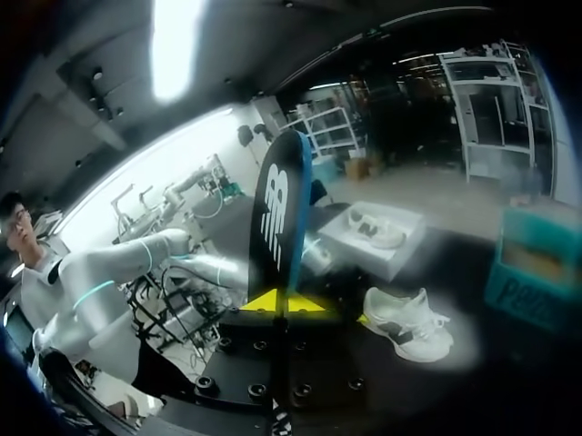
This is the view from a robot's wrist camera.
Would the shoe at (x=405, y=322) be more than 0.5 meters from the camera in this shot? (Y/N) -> N.
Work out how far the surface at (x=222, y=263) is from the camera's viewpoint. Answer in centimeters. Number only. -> 60.1
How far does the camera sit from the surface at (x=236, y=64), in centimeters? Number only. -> 306.2
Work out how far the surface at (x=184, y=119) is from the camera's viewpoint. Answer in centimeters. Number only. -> 363.8
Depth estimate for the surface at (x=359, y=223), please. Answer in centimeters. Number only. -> 77.7
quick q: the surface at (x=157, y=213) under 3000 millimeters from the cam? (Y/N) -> Y.
